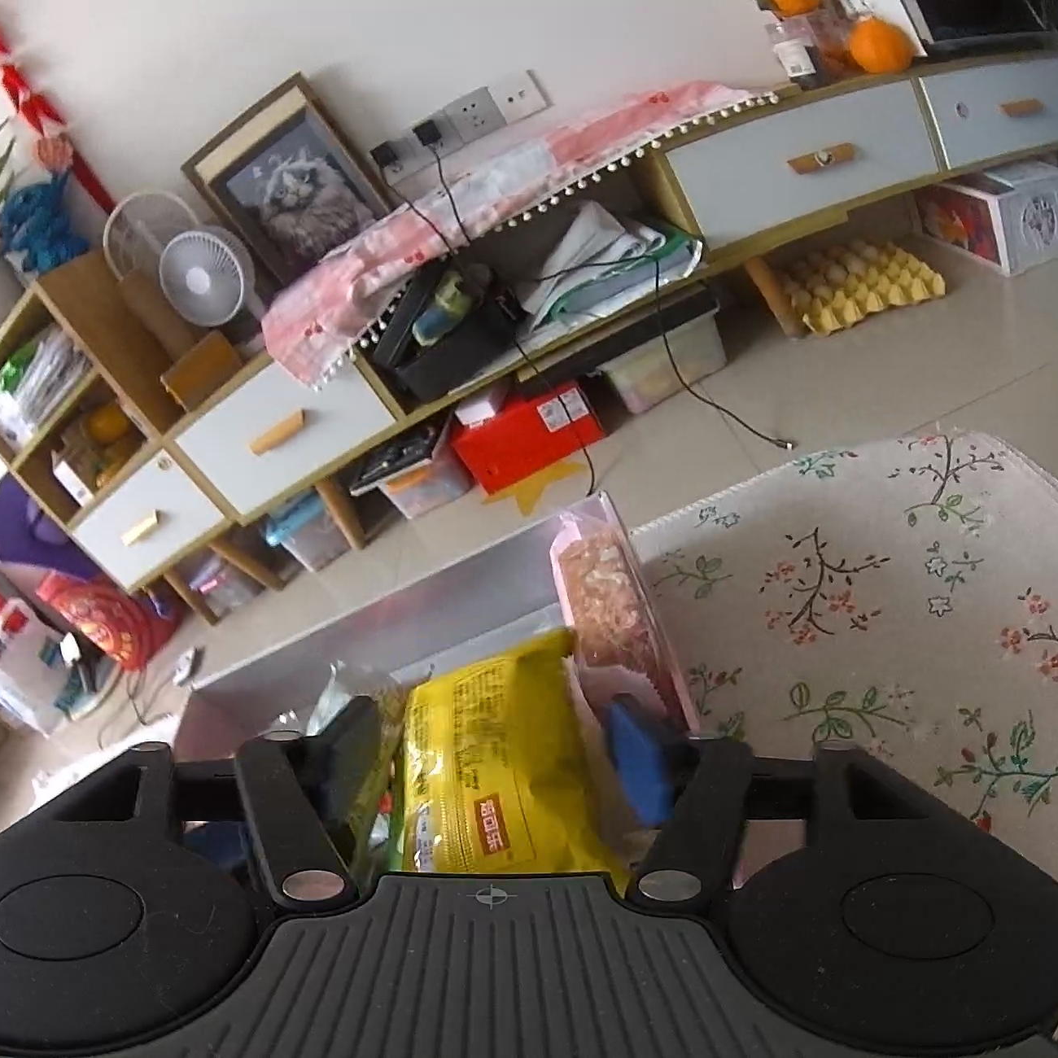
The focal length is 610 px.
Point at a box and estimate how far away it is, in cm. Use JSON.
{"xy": [531, 435], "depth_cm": 95.1}
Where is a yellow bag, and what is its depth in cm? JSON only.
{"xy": [494, 766], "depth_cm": 15.0}
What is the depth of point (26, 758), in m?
1.508
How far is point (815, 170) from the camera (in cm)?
65.4
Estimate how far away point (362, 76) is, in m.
0.792
